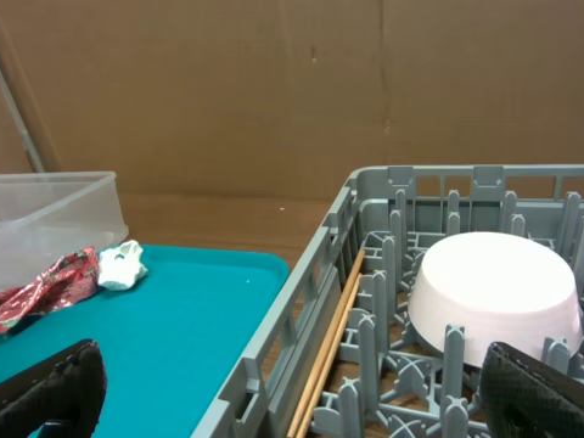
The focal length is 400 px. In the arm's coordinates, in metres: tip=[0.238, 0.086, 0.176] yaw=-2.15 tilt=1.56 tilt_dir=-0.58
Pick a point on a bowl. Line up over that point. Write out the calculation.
Bowl: at (495, 281)
Spot straight below the gripper: below the image
Error right in the image ≈ 0.125 m
Error up in the image ≈ 0.147 m
Image right, in the arm's axes = (cos(yaw), sin(yaw)) = (cos(-2.15), sin(-2.15)) = (-0.547, -0.837)
Image up, in the arm's axes = (-sin(yaw), cos(yaw)) = (0.837, -0.547)
Move = error right × image right + error up × image up = 0.125 × (-0.547, -0.837) + 0.147 × (0.837, -0.547) = (0.055, -0.185) m
Target = tip + move = (0.238, 0.086) + (0.055, -0.185) = (0.293, -0.099) m
Length of the move = √(0.055² + (-0.185)²) = 0.193 m
Lined up already (within 0.02 m)? 0.193 ≥ 0.02, so no
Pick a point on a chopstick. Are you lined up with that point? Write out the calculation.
Chopstick: at (303, 411)
Spot straight below the gripper: below the image
Error right in the image ≈ -0.011 m
Error up in the image ≈ 0.110 m
Image right, in the arm's axes = (cos(yaw), sin(yaw)) = (cos(-2.15), sin(-2.15)) = (-0.547, -0.837)
Image up, in the arm's axes = (-sin(yaw), cos(yaw)) = (0.837, -0.547)
Move = error right × image right + error up × image up = -0.011 × (-0.547, -0.837) + 0.110 × (0.837, -0.547) = (0.098, -0.051) m
Target = tip + move = (0.238, 0.086) + (0.098, -0.051) = (0.336, 0.035) m
Length of the move = √(0.098² + (-0.051)²) = 0.110 m
Lined up (within 0.02 m)? 0.110 ≥ 0.02, so no
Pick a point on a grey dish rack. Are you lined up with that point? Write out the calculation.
Grey dish rack: at (404, 226)
Spot straight below the gripper: below the image
Error right in the image ≈ 0.111 m
Error up in the image ≈ 0.328 m
Image right, in the arm's axes = (cos(yaw), sin(yaw)) = (cos(-2.15), sin(-2.15)) = (-0.547, -0.837)
Image up, in the arm's axes = (-sin(yaw), cos(yaw)) = (0.837, -0.547)
Move = error right × image right + error up × image up = 0.111 × (-0.547, -0.837) + 0.328 × (0.837, -0.547) = (0.214, -0.272) m
Target = tip + move = (0.238, 0.086) + (0.214, -0.272) = (0.452, -0.186) m
Length of the move = √(0.214² + (-0.272)²) = 0.346 m
Lined up (within 0.02 m)? 0.346 ≥ 0.02, so no
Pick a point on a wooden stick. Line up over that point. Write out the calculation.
Wooden stick: at (352, 280)
Spot straight below the gripper: below the image
Error right in the image ≈ 0.041 m
Error up in the image ≈ 0.259 m
Image right, in the arm's axes = (cos(yaw), sin(yaw)) = (cos(-2.15), sin(-2.15)) = (-0.547, -0.837)
Image up, in the arm's axes = (-sin(yaw), cos(yaw)) = (0.837, -0.547)
Move = error right × image right + error up × image up = 0.041 × (-0.547, -0.837) + 0.259 × (0.837, -0.547) = (0.194, -0.176) m
Target = tip + move = (0.238, 0.086) + (0.194, -0.176) = (0.432, -0.090) m
Length of the move = √(0.194² + (-0.176)²) = 0.262 m
Lined up already (within 0.02 m)? 0.262 ≥ 0.02, so no
